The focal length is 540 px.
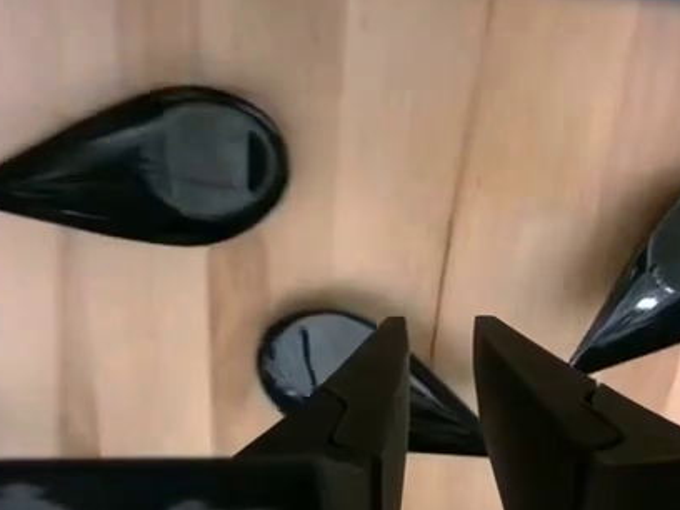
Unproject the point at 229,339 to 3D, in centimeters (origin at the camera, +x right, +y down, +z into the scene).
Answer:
(-4.2, 3.2, 21.5)

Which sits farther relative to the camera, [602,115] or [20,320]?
[20,320]

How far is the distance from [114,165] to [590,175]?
16.0 centimetres

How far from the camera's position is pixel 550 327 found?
19.8cm

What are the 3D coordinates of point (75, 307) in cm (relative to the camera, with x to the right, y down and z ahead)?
(-9.9, 2.0, 21.8)

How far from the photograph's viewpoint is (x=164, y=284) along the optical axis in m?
0.210

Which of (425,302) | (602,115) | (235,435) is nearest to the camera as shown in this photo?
(602,115)

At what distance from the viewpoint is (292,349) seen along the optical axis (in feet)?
0.680

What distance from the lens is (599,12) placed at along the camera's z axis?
160 mm

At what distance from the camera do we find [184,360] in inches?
8.70

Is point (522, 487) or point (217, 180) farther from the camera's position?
point (217, 180)

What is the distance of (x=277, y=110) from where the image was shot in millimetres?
185

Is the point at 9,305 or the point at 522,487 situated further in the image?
the point at 9,305

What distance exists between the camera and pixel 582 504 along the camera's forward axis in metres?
0.058

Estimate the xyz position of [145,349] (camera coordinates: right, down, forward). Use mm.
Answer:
(-75, 37, 221)

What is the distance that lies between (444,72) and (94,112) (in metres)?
0.118

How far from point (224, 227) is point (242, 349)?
51 mm

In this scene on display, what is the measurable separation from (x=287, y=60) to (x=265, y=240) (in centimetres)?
6.2

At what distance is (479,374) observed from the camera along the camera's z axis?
0.099 meters

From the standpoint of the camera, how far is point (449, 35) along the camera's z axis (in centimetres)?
16.8

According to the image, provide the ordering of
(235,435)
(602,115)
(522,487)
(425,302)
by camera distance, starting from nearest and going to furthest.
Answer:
(522,487) < (602,115) < (425,302) < (235,435)

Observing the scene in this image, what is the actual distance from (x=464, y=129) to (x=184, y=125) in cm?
9.1

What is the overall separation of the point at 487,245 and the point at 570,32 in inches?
2.94
